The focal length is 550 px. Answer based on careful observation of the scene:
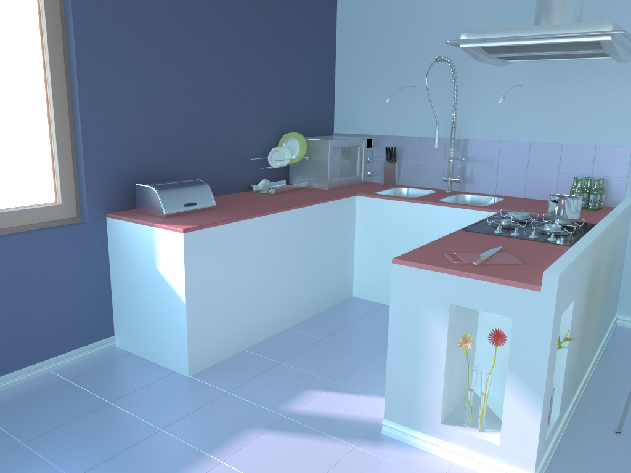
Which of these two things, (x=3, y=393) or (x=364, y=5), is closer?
(x=3, y=393)

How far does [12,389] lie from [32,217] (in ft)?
2.66

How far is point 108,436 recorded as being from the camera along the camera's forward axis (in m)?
2.21

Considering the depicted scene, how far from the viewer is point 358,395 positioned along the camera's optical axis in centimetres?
256

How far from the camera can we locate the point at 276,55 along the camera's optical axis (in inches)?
149

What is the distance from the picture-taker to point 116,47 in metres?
2.79

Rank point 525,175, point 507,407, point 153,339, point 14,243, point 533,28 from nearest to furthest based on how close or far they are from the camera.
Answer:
point 507,407 < point 533,28 < point 14,243 < point 153,339 < point 525,175

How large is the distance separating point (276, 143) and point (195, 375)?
1837 millimetres

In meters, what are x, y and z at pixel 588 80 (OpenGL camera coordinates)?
(1.67, 0.96, -3.35)

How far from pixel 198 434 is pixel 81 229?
4.03 feet

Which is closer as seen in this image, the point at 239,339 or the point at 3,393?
the point at 3,393

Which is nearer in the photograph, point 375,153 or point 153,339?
point 153,339

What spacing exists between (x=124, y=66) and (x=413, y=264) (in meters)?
1.86

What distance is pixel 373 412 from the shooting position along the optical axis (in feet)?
7.94

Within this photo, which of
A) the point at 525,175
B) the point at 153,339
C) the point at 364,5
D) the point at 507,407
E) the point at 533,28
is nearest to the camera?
the point at 507,407

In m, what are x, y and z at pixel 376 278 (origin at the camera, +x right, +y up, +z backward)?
(0.42, -0.29, -3.79)

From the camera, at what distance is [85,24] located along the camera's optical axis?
264 centimetres

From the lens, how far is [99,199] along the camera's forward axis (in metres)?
2.83

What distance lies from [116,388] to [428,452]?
57.7 inches

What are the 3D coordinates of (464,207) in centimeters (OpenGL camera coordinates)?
(91, 18, -333)

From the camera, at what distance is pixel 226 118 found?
3.48m

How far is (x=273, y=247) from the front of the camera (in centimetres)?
311

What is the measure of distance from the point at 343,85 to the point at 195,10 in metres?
1.52
